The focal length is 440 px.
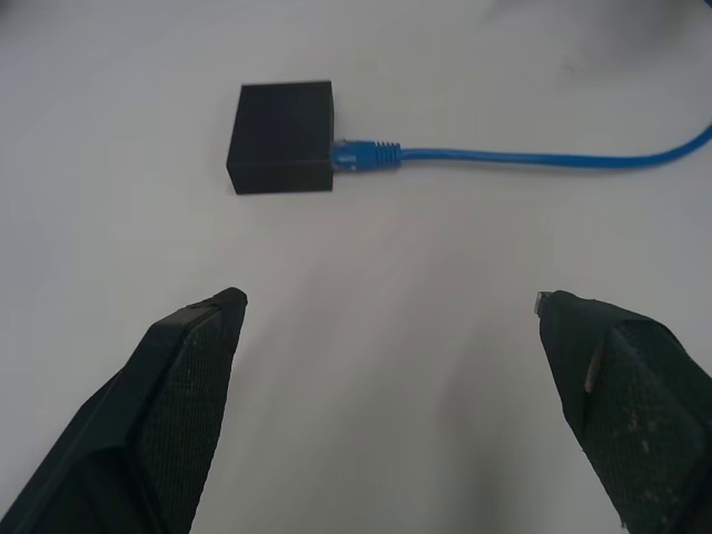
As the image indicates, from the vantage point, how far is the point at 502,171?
0.626 ft

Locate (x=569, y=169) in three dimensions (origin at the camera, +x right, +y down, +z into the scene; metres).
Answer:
(0.092, -0.043, 0.189)

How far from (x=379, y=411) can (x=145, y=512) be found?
90mm

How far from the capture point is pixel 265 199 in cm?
19.4

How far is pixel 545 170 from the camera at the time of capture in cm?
18.9

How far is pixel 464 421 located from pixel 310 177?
11.4 centimetres

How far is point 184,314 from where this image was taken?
82 millimetres

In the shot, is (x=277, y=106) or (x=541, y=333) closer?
(x=541, y=333)

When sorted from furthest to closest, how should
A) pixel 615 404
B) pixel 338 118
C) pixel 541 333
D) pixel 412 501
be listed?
pixel 338 118 → pixel 412 501 → pixel 541 333 → pixel 615 404

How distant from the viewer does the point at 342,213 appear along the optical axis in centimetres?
18.7

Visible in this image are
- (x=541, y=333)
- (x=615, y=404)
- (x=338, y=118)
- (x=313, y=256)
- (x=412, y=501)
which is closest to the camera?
(x=615, y=404)

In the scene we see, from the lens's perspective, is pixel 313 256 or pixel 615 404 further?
pixel 313 256

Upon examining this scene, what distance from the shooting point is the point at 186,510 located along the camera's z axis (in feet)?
0.228

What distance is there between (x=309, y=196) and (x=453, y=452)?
0.387ft

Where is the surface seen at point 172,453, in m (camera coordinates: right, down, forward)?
(-0.027, 0.028, 0.065)

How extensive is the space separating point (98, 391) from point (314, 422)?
3.14 inches

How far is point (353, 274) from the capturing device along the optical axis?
17.0 centimetres

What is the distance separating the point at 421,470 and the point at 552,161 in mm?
136

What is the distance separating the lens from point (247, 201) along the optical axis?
194mm

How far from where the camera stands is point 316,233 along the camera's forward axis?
183 mm

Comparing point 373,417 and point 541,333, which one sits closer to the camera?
point 541,333

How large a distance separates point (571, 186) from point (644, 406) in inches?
5.54

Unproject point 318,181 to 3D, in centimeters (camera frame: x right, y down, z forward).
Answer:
(-1.6, -3.8, 19.0)
